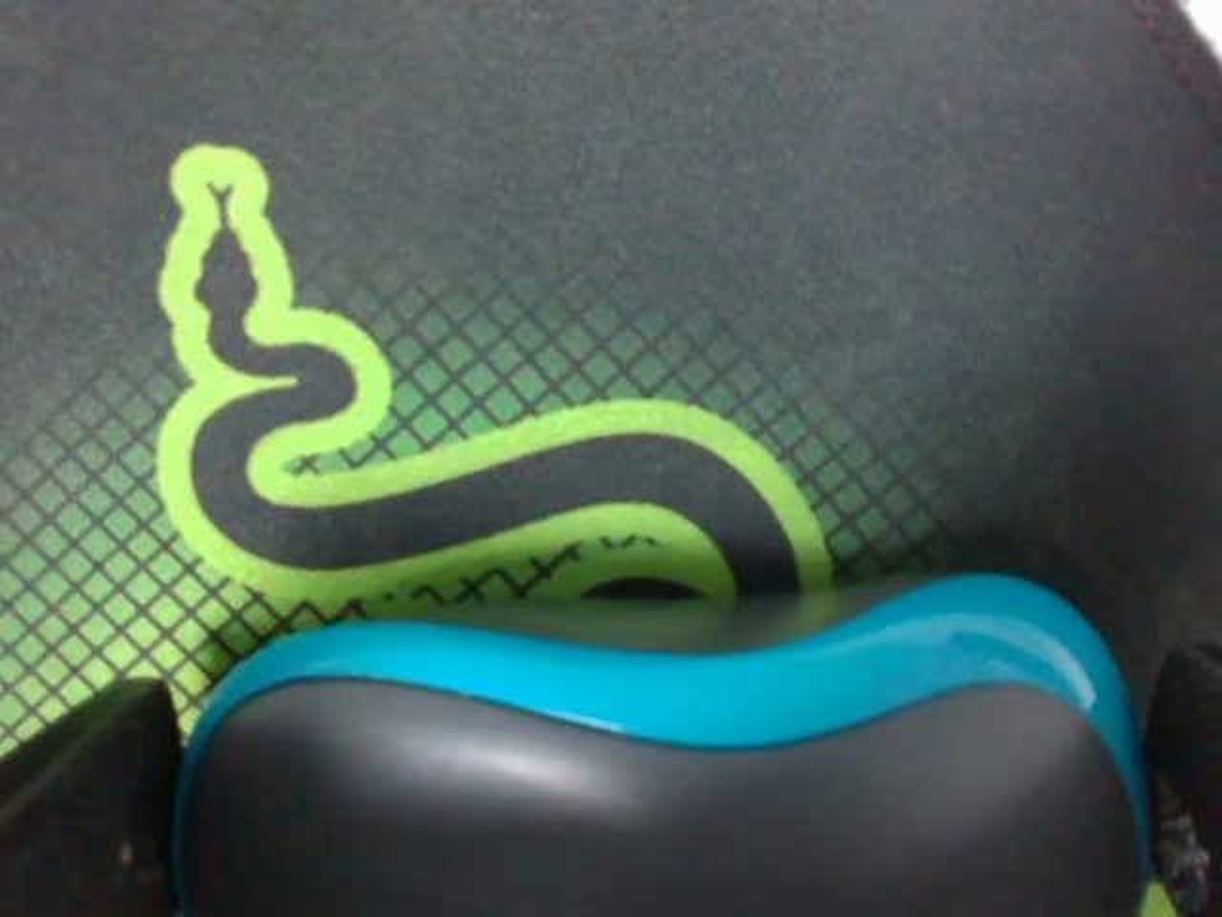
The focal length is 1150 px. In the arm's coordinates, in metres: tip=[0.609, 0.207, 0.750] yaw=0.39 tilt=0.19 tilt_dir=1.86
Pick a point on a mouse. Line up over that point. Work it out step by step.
Mouse: pixel (669, 767)
Going straight down, the gripper lands at: (654, 748)
Error right in the picture ≈ 0.001 m
Error up in the picture ≈ 0.009 m
Picture right, in the arm's axes = (cos(yaw), sin(yaw)) = (cos(0.39), sin(0.39)) = (0.925, 0.380)
Picture up, in the arm's axes = (-sin(yaw), cos(yaw)) = (-0.380, 0.925)
Move = error right × picture right + error up × picture up = 0.001 × (0.925, 0.380) + 0.009 × (-0.380, 0.925) = (-0.002, 0.009) m
Goal = tip + move = (0.609, 0.207) + (-0.002, 0.009) = (0.607, 0.216) m
Length of the move = √((-0.002)² + 0.009²) = 0.009 m
Lined up before the move (within 0.02 m)? 0.009 < 0.02, so yes
